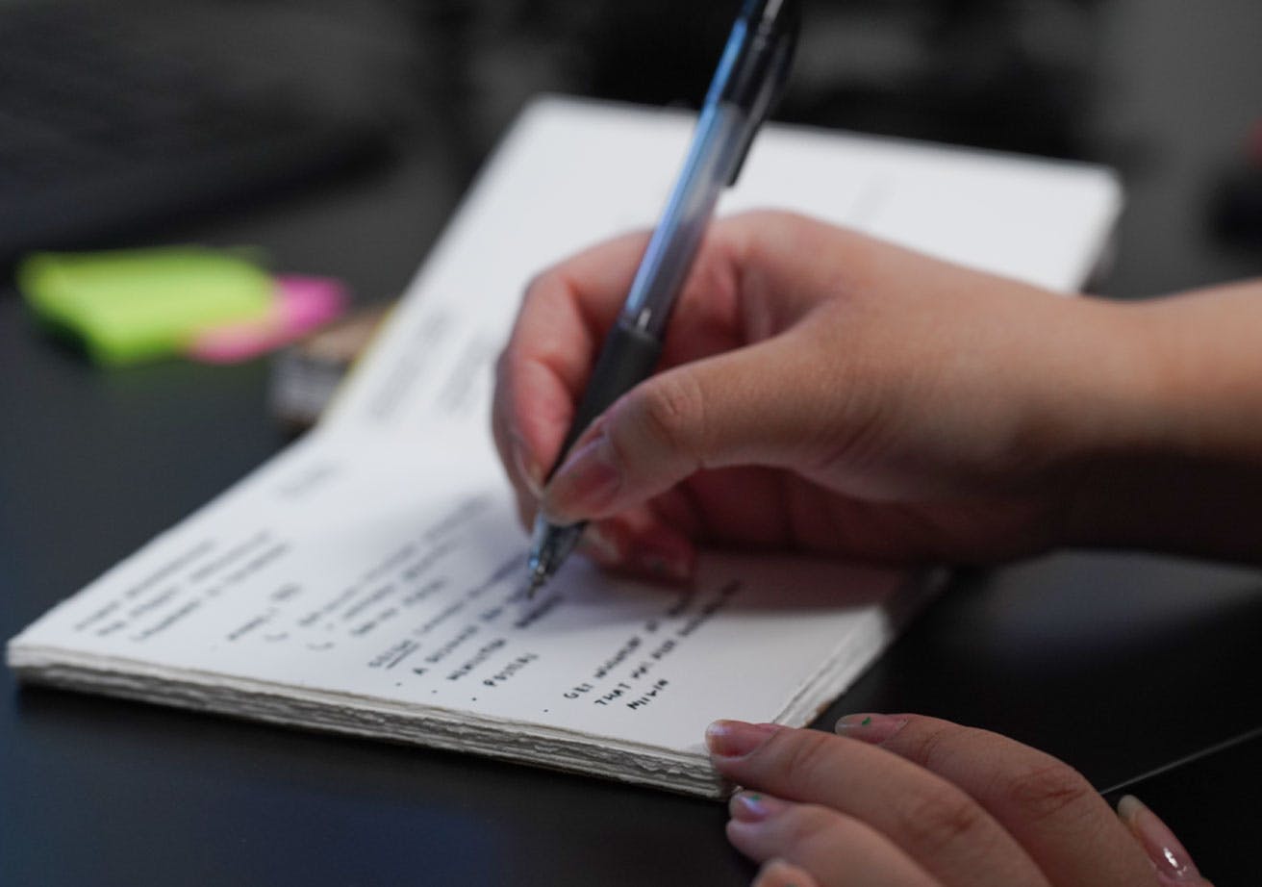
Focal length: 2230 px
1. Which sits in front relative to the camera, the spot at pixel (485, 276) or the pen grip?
pen grip
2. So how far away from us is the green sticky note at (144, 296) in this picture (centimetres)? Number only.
60.5
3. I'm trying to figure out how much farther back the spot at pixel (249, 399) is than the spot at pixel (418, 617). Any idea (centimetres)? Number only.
11.7
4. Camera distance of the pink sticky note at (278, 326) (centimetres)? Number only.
60.5
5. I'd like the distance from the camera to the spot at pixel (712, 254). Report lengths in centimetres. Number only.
47.7
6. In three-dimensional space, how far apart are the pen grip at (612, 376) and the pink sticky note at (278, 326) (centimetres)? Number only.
17.8
